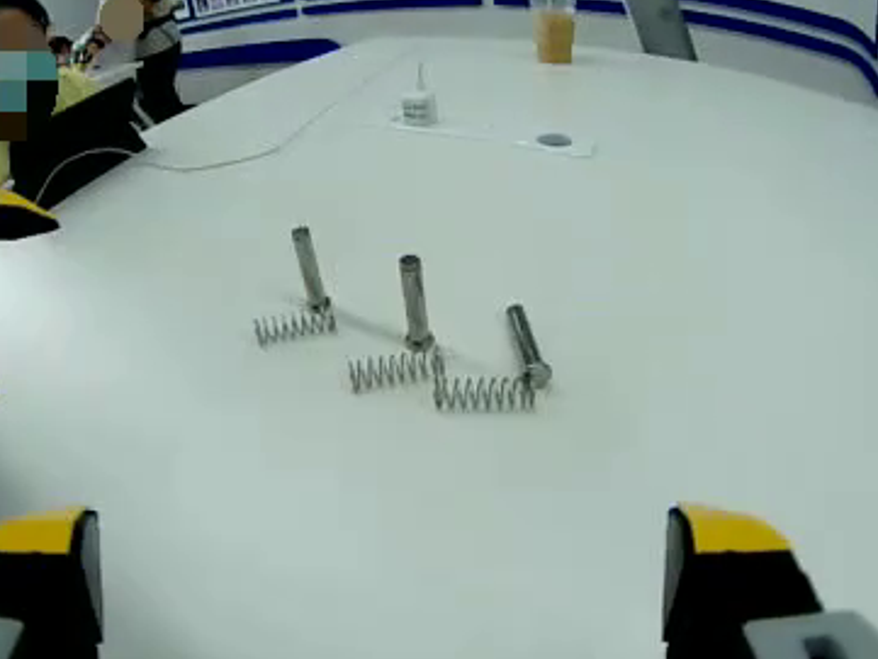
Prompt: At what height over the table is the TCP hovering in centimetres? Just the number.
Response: 8.3

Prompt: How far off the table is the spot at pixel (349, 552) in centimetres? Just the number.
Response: 0.0

